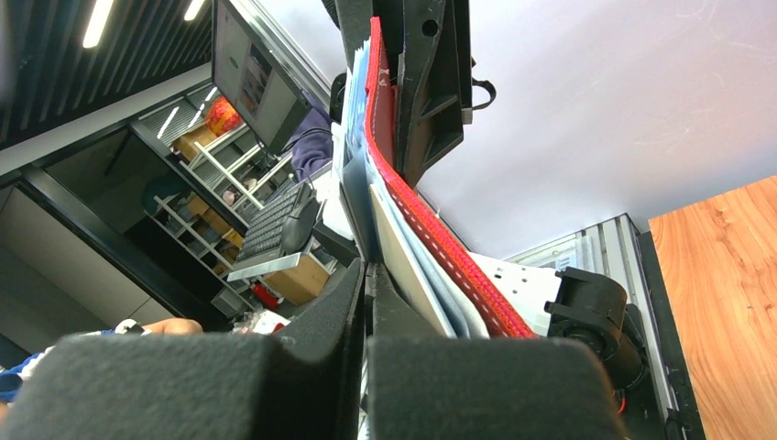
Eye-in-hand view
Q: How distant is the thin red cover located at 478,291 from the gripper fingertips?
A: The thin red cover located at 478,291 is 5.3 cm away.
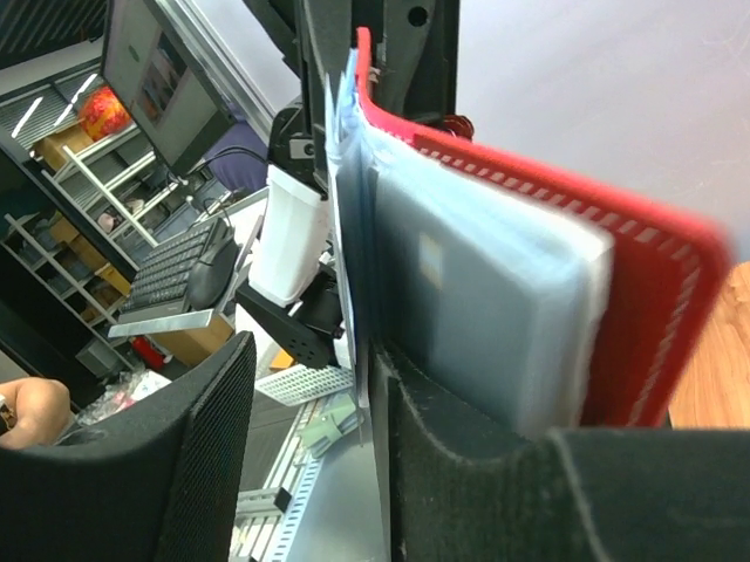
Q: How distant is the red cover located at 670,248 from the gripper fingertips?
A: The red cover located at 670,248 is 9.9 cm away.
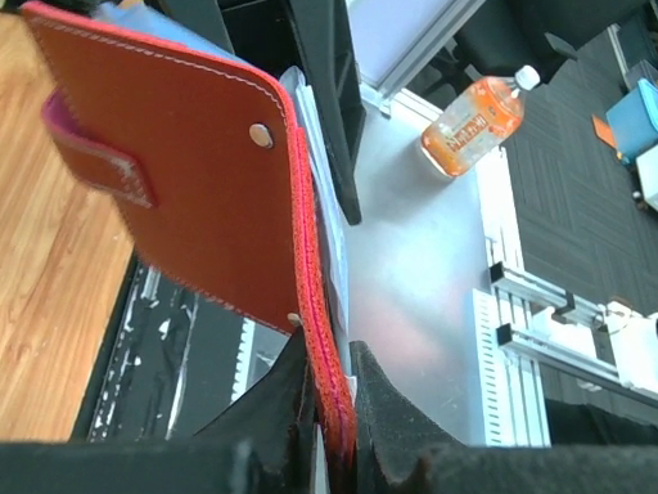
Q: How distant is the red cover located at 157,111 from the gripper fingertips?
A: The red cover located at 157,111 is 7.2 cm away.
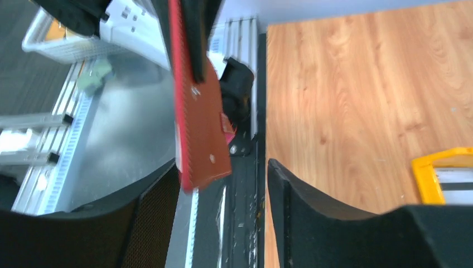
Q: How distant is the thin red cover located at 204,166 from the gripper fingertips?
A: The thin red cover located at 204,166 is 3.4 cm away.
